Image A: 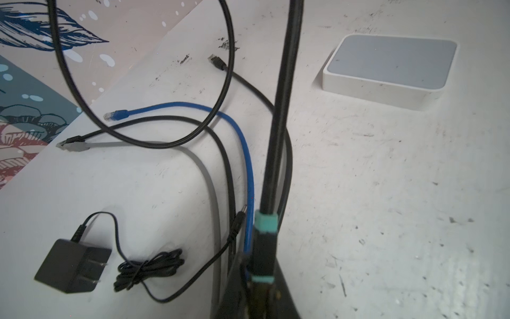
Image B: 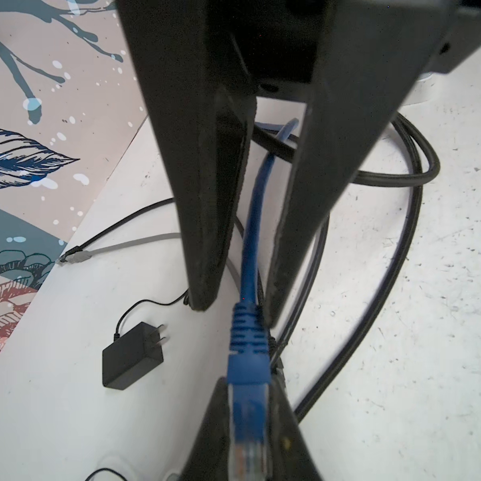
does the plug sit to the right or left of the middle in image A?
Left
